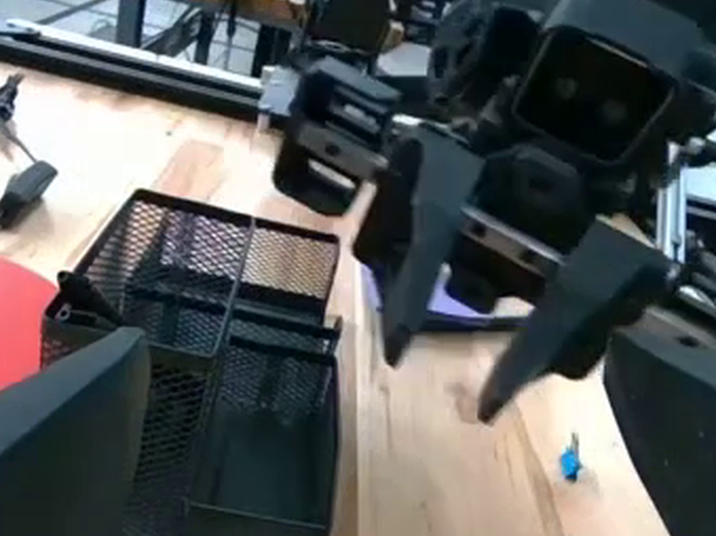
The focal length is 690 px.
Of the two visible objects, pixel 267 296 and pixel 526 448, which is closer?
pixel 526 448

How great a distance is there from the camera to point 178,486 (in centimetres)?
23.7

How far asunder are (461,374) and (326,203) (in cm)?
16.4

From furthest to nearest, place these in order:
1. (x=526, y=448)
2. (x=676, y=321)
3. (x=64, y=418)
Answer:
(x=526, y=448) > (x=676, y=321) > (x=64, y=418)

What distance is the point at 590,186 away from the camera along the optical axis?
0.23 meters

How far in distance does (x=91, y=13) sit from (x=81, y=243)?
11.362 feet

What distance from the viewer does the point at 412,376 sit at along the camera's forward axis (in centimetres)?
39.7

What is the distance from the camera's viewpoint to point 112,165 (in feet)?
1.77

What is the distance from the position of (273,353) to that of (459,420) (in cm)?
11.7

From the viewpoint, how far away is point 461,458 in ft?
1.14

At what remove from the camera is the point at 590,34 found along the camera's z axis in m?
0.22

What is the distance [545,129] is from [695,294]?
7.2 centimetres

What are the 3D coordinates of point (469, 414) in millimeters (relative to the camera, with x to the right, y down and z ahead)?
(61, 80, 381)

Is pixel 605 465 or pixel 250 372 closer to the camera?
pixel 250 372

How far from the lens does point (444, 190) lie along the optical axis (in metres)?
0.23

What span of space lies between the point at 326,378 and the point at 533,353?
14.4 centimetres

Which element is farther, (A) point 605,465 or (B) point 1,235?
(B) point 1,235

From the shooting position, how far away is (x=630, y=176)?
23.2 centimetres

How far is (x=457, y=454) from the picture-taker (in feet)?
1.14

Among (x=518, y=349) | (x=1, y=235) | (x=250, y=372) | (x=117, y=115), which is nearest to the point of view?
(x=518, y=349)

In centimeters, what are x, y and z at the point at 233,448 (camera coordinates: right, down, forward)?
(-5.6, 8.1, 30.8)

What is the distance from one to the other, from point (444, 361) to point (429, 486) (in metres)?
0.11

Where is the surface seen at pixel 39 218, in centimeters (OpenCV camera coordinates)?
(-21.0, -3.3, 44.0)
